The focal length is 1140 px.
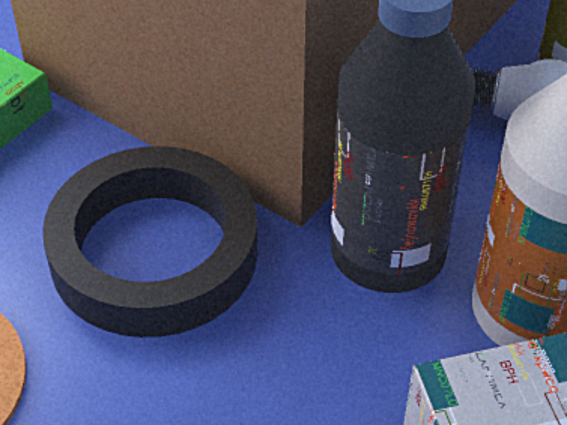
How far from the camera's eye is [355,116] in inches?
19.43

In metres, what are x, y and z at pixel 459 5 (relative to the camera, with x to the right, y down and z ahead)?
(0.098, -0.116, 0.642)

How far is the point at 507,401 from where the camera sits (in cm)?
44.8

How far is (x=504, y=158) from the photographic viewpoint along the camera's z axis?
48.4cm

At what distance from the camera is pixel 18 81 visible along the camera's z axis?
63.1cm

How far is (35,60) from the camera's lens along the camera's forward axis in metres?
0.66

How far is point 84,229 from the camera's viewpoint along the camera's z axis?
23.17 inches

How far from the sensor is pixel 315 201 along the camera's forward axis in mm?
598

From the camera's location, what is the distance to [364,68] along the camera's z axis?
0.49m

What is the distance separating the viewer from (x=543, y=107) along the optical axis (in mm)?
465
